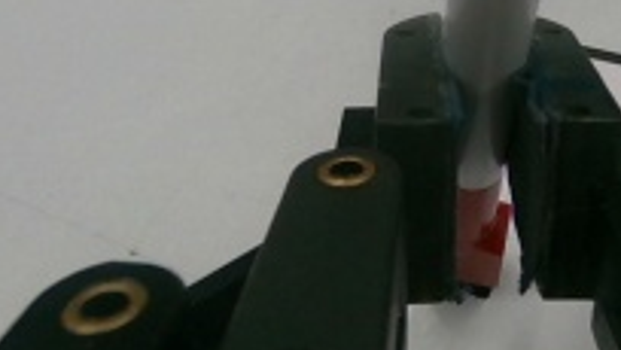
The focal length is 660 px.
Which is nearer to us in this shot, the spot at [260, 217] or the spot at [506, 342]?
the spot at [506, 342]
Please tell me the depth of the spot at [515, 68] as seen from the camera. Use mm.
around 87 millimetres
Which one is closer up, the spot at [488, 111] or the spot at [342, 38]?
the spot at [488, 111]
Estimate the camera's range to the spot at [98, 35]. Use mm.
around 224 millimetres
